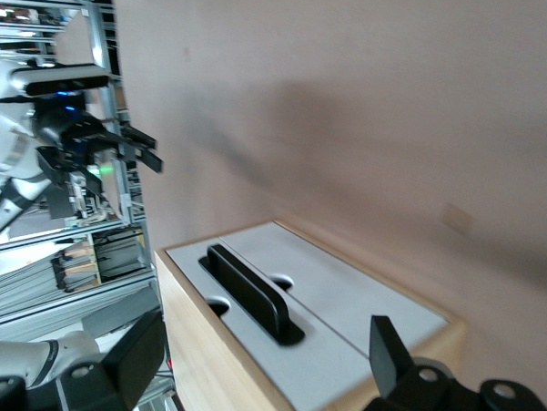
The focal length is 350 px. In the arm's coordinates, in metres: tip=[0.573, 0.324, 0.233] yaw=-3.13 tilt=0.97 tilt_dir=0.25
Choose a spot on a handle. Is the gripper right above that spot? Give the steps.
Handle: at (261, 302)
Where the gripper would land: (504, 213)
Gap right in the image ≈ -0.138 m
Gap up in the image ≈ -0.097 m
Image right, in the arm's axes = (cos(yaw), sin(yaw)) = (cos(-3.13), sin(-3.13)) = (-1.000, -0.012)
Image up, in the arm's axes = (-sin(yaw), cos(yaw)) = (0.012, -1.000)
Move = gap right × image right + gap up × image up = -0.138 × (-1.000, -0.012) + (-0.097) × (0.012, -1.000) = (0.137, 0.099) m
Target = tip + move = (0.573, 0.324) + (0.137, 0.099) = (0.710, 0.423) m
Length of the move = √(0.137² + 0.099²) = 0.169 m
Lined up (within 0.02 m)? 0.169 ≥ 0.02, so no
